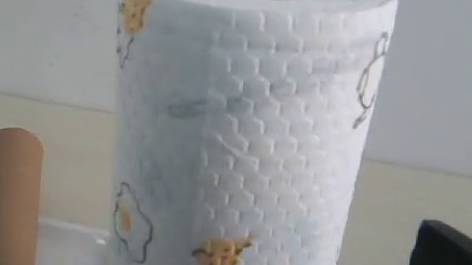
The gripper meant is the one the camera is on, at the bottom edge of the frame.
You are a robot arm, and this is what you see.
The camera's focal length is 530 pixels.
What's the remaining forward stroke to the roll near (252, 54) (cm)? Approx. 2 cm.
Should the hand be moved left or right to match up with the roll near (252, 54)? Right.
